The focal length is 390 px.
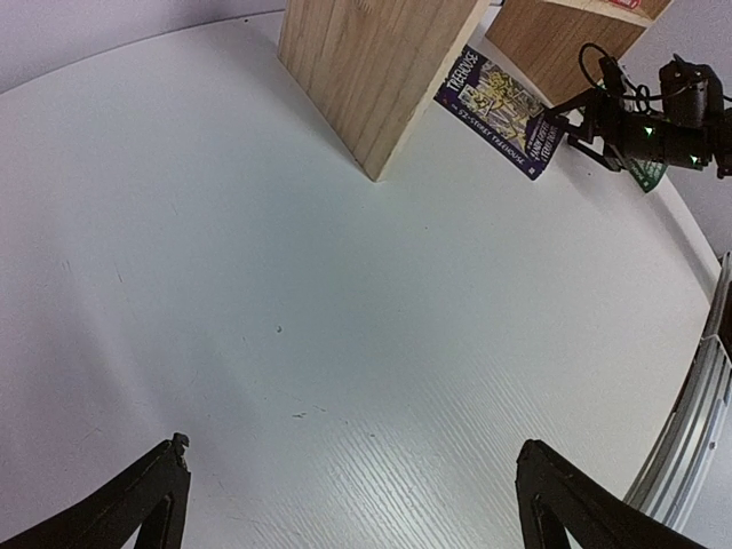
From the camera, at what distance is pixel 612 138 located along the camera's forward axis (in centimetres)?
36.2

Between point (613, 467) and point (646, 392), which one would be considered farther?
point (646, 392)

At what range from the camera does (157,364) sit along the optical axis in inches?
9.32

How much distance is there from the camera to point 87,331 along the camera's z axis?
0.751 ft

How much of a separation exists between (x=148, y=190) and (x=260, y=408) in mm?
194

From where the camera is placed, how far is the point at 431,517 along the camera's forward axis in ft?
0.79

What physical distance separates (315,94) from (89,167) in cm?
22.6

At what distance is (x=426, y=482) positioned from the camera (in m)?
0.25

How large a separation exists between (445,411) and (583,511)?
23.0 centimetres

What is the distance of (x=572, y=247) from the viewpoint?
1.300 feet

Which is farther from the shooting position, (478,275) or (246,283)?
(478,275)

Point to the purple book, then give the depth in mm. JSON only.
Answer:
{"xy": [504, 103], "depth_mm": 436}

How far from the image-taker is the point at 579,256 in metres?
0.39

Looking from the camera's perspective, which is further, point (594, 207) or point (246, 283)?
point (594, 207)

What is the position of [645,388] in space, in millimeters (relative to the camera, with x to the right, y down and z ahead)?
(335, 139, 350)

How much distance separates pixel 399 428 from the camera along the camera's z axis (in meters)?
0.27

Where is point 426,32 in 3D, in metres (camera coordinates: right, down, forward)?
(0.046, -0.154, 0.221)

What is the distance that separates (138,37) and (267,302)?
0.37 meters
